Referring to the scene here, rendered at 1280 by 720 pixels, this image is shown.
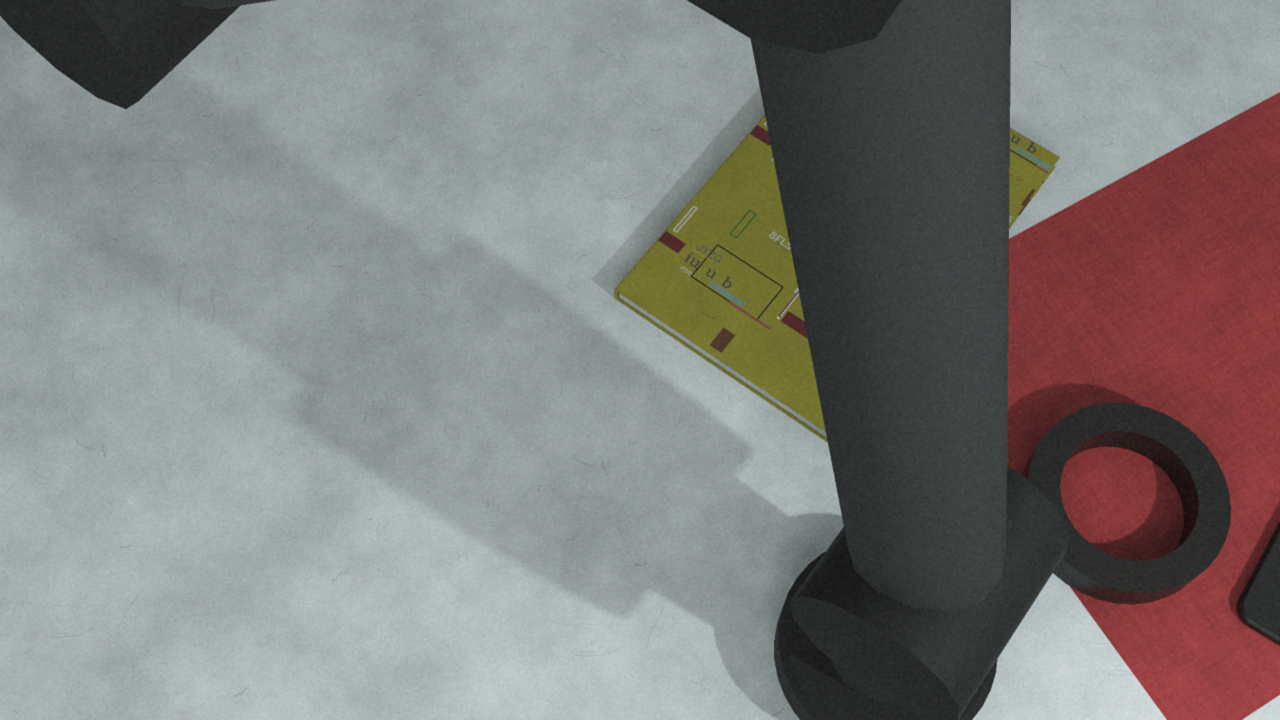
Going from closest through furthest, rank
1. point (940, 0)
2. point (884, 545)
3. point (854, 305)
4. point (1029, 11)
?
point (940, 0), point (854, 305), point (884, 545), point (1029, 11)

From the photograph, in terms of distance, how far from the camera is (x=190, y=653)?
795mm

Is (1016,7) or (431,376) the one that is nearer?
(431,376)

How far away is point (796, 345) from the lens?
0.861 m

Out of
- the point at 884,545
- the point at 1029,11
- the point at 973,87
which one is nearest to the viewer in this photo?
the point at 973,87

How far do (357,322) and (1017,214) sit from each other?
40.8 centimetres

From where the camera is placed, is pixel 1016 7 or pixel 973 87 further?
pixel 1016 7

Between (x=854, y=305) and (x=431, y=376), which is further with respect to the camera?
(x=431, y=376)

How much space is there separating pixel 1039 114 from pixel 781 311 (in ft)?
0.753

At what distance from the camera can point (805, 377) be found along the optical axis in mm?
853

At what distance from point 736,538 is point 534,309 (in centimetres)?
18.6

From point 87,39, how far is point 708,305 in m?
0.466

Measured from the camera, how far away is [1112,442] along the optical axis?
84.2 cm

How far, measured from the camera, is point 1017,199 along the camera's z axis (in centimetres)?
90.4

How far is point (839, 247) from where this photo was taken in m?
0.417

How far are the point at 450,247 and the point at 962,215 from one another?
0.539 meters

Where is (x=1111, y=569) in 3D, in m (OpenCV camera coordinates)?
(0.255, 0.113, 0.792)

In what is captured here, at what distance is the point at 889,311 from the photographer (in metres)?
0.435

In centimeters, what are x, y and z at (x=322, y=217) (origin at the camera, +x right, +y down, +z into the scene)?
(-19.7, -8.9, 91.1)

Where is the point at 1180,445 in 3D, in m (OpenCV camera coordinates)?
(0.304, 0.048, 0.823)

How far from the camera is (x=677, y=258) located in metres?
0.885

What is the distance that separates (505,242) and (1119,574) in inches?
16.00

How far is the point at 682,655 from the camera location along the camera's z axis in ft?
2.611
